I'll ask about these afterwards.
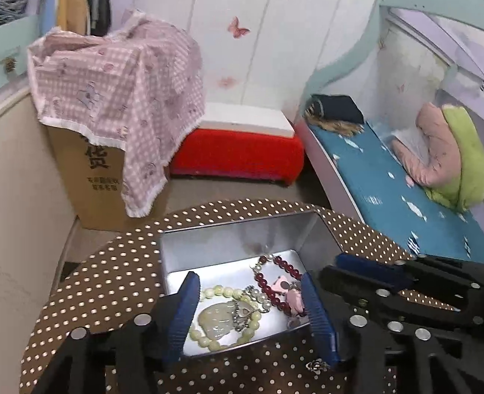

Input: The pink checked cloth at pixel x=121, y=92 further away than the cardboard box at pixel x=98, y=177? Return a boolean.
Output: false
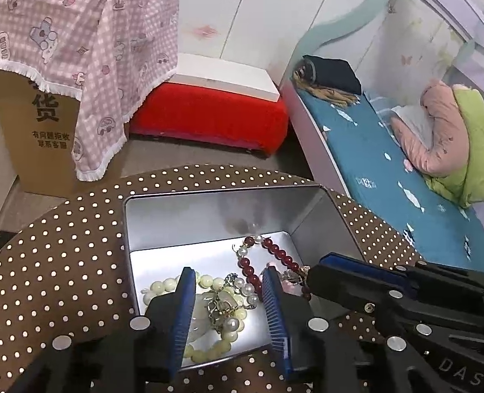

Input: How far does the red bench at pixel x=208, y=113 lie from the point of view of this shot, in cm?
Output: Close to 117.8 cm.
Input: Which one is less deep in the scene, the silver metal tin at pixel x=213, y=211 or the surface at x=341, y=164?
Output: That would be the silver metal tin at pixel x=213, y=211.
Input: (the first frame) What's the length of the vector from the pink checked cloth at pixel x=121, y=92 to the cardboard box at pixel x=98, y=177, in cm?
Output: The distance is about 40.7 cm.
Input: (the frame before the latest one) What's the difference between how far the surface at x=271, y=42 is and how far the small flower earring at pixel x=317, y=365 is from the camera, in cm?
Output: 97.4 cm farther.
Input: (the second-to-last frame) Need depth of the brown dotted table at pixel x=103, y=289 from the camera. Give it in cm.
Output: 18.0 cm, roughly.
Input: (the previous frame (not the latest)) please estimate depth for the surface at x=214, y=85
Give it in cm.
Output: About 130.4 cm from the camera.
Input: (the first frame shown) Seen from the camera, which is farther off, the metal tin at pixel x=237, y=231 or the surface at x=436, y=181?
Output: Farther: the surface at x=436, y=181
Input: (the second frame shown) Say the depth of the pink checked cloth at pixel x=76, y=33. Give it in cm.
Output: Roughly 44.0 cm.
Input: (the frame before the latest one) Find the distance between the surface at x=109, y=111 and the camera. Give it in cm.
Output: Depth: 56.5 cm.
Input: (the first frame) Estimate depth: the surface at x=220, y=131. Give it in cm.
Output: Somewhere near 116.8 cm.
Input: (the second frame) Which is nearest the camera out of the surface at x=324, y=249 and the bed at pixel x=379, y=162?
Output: The surface at x=324, y=249 is closest.
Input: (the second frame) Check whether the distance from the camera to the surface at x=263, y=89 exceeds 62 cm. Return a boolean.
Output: true
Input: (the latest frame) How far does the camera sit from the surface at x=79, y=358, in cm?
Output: Roughly 5.6 cm.
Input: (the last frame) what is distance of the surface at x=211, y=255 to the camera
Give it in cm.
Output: It's roughly 20.1 cm from the lens.
